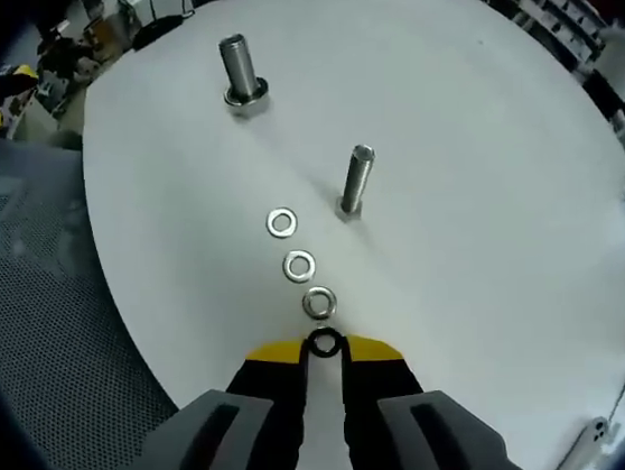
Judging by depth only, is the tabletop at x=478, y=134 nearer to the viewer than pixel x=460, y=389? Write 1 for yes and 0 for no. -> 0
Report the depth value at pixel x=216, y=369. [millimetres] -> 123 millimetres
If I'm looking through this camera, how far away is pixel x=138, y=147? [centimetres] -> 17.3 centimetres
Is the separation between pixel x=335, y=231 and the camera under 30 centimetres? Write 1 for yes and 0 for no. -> 1
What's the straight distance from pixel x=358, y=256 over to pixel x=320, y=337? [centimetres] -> 5.3 centimetres
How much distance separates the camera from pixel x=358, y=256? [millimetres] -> 140 millimetres
